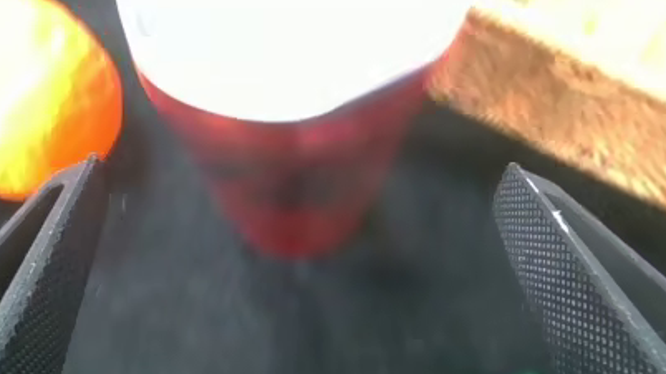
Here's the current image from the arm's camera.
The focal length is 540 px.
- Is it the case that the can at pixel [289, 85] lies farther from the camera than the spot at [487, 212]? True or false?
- false
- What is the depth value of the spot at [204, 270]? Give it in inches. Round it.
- roughly 8 inches
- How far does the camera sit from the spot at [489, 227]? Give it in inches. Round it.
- roughly 9 inches
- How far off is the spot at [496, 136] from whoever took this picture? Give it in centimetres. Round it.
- roughly 23 centimetres
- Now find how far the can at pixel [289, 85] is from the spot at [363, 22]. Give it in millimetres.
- roughly 13 millimetres
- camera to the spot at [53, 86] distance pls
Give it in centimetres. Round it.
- roughly 16 centimetres
